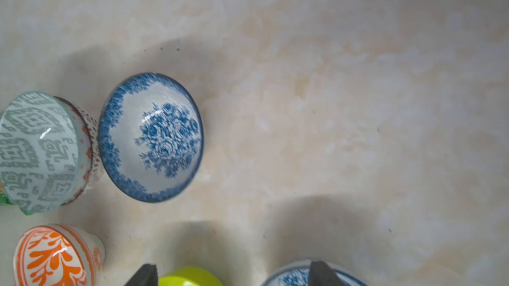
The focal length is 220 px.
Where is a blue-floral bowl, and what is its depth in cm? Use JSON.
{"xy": [151, 137], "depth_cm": 25.6}
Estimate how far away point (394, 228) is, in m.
0.210
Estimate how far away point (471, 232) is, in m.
0.194
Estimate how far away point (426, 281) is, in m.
0.205
